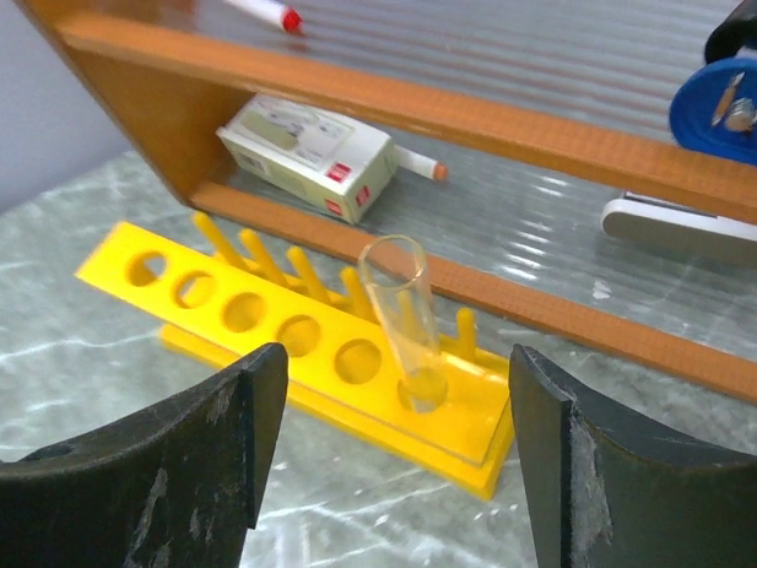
By how much, and which way, is the yellow tube rack at (230, 303) off to the side of the gripper? Reply in plain English. For the fingers to line up with the yellow tube rack at (230, 303), the hand should shift 8.7 cm to the left.
Report the distance the yellow tube rack at (230, 303) lies ahead of the fingertips along the gripper's heading. Reply in plain English. The yellow tube rack at (230, 303) lies ahead of the gripper tips, along the gripper axis, by 8.1 cm.
